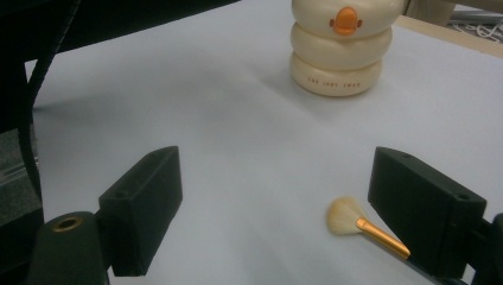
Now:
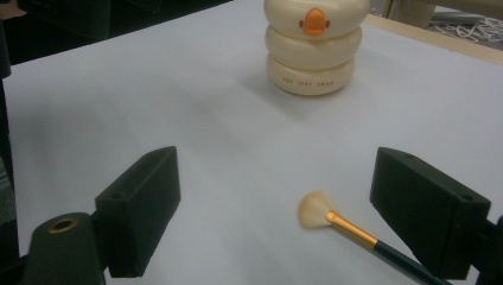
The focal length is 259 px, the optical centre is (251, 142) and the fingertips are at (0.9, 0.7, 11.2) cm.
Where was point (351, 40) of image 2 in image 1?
[381, 41]
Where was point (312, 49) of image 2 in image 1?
[341, 49]
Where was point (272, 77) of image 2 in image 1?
[296, 77]
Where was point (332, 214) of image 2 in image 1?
[363, 221]
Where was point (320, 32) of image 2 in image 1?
[351, 32]
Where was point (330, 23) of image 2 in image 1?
[362, 22]
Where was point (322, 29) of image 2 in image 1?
[353, 28]
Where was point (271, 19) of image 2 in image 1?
[298, 17]
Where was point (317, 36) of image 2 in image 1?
[347, 35]
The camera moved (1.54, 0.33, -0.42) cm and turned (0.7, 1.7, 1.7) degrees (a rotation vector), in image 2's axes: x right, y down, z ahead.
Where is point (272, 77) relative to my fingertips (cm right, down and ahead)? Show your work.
Same point in image 1: (296, 77)
Lens distortion: small
Without the rotation = (296, 77) rotated by (-0.7, -1.7, -1.7) degrees = (286, 79)
Shift in x = 286 - 272 = 14 px
Pixels from centre = 286 - 251 = 35 px
Depth = (focal length × move right - pixels from centre × move ahead) / shift = (259 × 1.54 - 35 × (-0.42)) / 14 = (398.86 - (-14.7)) / 14 = 413.56 / 14 = 29.5 cm
Right of the camera = (x - centre x) × depth / focal length = (272 - 251) × 29.5 / 259 = 2.4 cm
Down from the camera = (y - centre y) × depth / focal length = (77 - 142) × 29.5 / 259 = -7.4 cm
From the fingertips = (right, down, depth) - fingertips = (2.4, -7.4, 29.5) - (0.9, 0.7, 11.2) = (1.5, -8.1, 18.3) cm
Between the fingers? no
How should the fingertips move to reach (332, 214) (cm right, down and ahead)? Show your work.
Same point in image 1: (363, 221)
Lens distortion: small
Without the rotation = (363, 221) rotated by (-0.7, -1.7, -1.7) degrees = (357, 220)
Shift in x = 357 - 332 = 25 px
Pixels from centre = 357 - 251 = 106 px
Depth = (focal length × move right - pixels from centre × move ahead) / shift = (259 × 1.54 - 106 × (-0.42)) / 25 = (398.86 - (-44.52)) / 25 = 443.38 / 25 = 17.7 cm
Right of the camera = (x - centre x) × depth / focal length = (332 - 251) × 17.7 / 259 = 5.5 cm
Down from the camera = (y - centre y) × depth / focal length = (214 - 142) × 17.7 / 259 = 4.9 cm
From the fingertips = (right, down, depth) - fingertips = (5.5, 4.9, 17.7) - (0.9, 0.7, 11.2) = (4.6, 4.2, 6.5) cm
Between the fingers? no
